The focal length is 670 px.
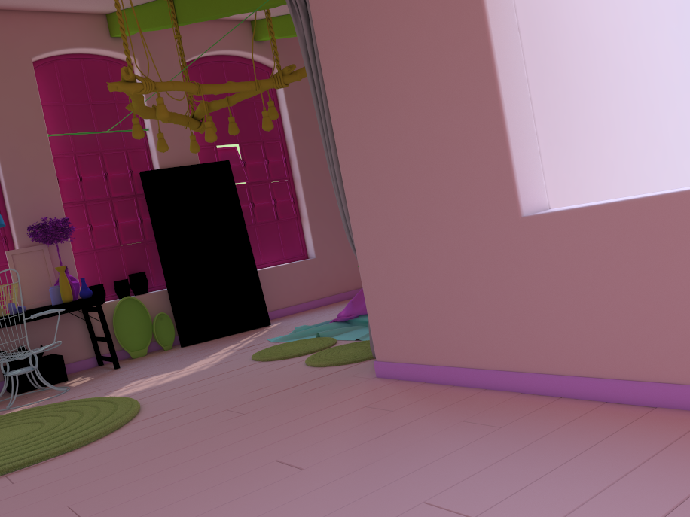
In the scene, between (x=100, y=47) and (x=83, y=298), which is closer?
(x=83, y=298)

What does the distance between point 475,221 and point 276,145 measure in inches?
256

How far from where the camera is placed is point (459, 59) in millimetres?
3488

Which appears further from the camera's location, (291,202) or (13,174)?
(291,202)

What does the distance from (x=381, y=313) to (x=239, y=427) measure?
116 centimetres

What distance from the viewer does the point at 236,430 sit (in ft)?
12.7

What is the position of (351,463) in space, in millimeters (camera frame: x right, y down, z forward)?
(29, 913, 2967)

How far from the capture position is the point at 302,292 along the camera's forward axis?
9.52m

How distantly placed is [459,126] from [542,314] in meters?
1.08

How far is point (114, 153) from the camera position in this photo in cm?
833

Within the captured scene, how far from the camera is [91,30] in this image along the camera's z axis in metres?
8.07

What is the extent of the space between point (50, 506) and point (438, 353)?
2208mm

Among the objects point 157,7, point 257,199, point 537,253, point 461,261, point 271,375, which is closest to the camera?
point 537,253

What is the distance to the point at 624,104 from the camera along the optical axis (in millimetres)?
4117

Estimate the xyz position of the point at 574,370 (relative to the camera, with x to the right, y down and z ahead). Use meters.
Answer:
(1.13, 0.55, 3.25)

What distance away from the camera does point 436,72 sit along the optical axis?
3634mm

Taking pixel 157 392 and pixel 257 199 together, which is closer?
pixel 157 392

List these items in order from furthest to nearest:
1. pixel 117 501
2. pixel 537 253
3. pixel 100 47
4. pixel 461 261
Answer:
pixel 100 47
pixel 461 261
pixel 537 253
pixel 117 501

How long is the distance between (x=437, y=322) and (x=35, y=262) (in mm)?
5279

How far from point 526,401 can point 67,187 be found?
253 inches

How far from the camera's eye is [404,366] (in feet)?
14.0

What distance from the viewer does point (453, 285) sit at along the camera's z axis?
12.5 feet

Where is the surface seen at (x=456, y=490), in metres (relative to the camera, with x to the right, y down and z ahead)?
(0.41, 0.86, 2.46)
